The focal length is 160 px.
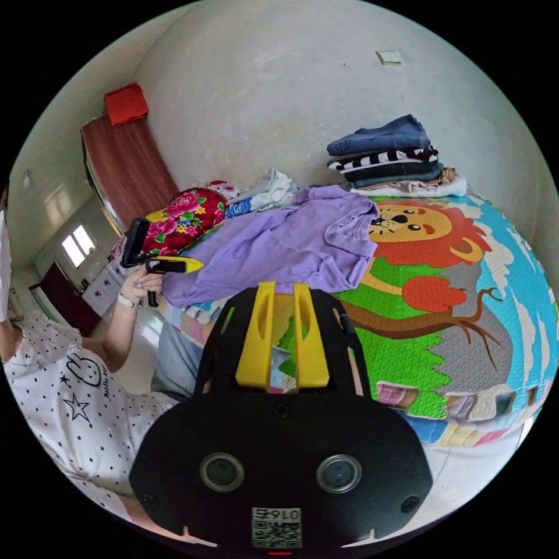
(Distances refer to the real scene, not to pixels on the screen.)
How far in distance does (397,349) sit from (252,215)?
874mm

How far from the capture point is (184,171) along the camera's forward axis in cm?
131.3

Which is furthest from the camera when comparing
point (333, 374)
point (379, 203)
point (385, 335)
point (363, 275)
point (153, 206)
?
point (153, 206)

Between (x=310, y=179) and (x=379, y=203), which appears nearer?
(x=379, y=203)

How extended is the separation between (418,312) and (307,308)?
20.4 centimetres

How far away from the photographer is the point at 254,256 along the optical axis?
0.466 meters

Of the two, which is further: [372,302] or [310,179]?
[310,179]

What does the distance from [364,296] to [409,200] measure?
0.513m

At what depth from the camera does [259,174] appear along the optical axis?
111.0 centimetres

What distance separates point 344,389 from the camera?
0.054 metres

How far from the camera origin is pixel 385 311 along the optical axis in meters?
0.211

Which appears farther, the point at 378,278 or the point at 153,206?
the point at 153,206

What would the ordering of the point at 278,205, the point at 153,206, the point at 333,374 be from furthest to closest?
the point at 153,206 > the point at 278,205 > the point at 333,374

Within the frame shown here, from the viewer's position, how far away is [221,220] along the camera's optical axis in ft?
3.698

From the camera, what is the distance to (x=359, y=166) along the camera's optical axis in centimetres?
51.5

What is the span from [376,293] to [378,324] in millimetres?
57

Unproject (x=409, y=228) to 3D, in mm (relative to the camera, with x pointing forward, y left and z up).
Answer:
(325, -323, 140)

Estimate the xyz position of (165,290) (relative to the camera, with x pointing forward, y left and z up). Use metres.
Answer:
(0.528, 0.436, -0.026)

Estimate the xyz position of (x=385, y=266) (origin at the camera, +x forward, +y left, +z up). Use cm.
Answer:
(27.2, -19.7, 3.3)

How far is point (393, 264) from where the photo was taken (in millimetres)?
267

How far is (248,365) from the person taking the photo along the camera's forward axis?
2.52 inches

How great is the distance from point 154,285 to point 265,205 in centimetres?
77.3

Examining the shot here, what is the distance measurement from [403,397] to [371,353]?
0.231 ft
